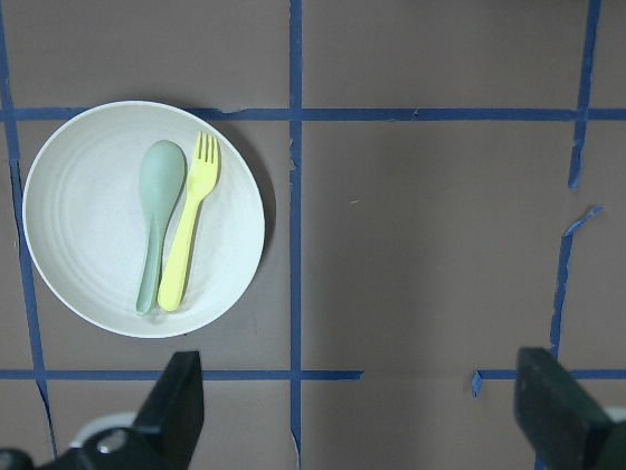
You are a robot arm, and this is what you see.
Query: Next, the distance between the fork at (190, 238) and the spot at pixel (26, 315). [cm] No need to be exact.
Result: approx. 17 centimeters
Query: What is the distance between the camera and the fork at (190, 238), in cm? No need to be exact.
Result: approx. 45 centimeters
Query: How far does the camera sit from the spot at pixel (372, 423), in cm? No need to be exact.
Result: approx. 50 centimeters
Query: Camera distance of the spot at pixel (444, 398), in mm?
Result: approx. 490 millimeters
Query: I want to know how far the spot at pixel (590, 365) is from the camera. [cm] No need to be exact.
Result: approx. 48 centimeters
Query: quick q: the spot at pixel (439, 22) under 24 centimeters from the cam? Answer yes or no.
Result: no
